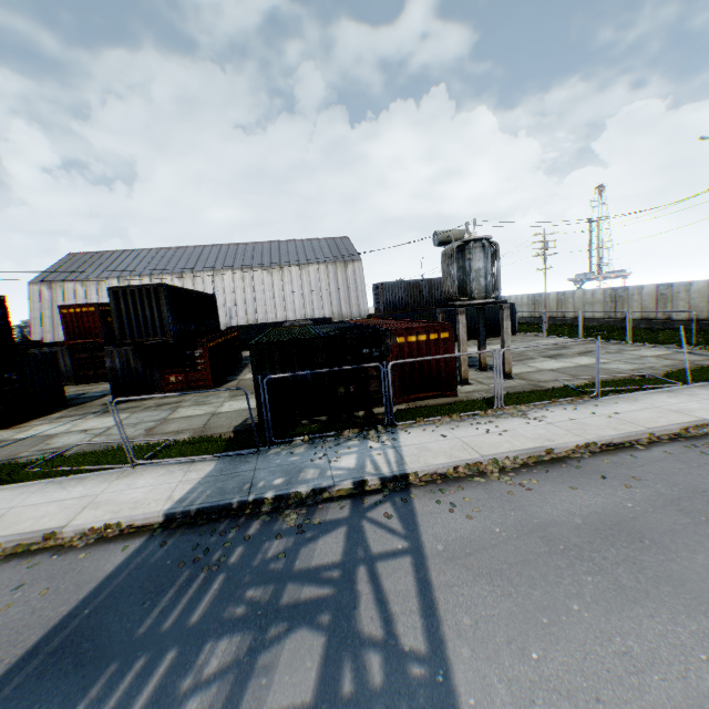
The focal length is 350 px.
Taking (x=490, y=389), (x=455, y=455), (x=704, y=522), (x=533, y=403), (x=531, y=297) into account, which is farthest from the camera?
(x=531, y=297)

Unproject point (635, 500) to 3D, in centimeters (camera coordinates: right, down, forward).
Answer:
(541, 281, 683)

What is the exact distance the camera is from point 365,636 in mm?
4523

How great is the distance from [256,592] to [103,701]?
6.44ft

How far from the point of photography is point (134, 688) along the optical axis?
4137mm

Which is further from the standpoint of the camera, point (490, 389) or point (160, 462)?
point (490, 389)

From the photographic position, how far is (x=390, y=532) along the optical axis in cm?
654

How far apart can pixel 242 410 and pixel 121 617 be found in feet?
33.8

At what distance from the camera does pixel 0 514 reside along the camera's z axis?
812cm

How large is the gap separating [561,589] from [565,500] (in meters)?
2.48

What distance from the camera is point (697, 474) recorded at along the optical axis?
24.6 feet

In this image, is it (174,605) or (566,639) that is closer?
(566,639)

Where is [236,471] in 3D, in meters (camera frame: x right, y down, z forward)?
(-3.08, 3.05, 9.26)

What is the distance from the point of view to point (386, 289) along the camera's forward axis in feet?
108

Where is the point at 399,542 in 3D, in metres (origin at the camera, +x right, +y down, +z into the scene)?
(0.79, 3.31, 6.24)

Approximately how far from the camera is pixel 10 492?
30.3 ft

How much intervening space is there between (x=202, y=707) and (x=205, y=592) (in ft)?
5.80

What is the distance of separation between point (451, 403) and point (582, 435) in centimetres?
499

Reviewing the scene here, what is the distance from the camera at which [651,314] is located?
2908 centimetres

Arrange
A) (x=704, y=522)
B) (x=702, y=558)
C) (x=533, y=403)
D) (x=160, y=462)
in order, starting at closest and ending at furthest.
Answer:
(x=702, y=558), (x=704, y=522), (x=160, y=462), (x=533, y=403)

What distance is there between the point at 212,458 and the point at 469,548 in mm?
7470

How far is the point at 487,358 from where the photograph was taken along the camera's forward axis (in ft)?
73.2

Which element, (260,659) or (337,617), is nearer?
(260,659)
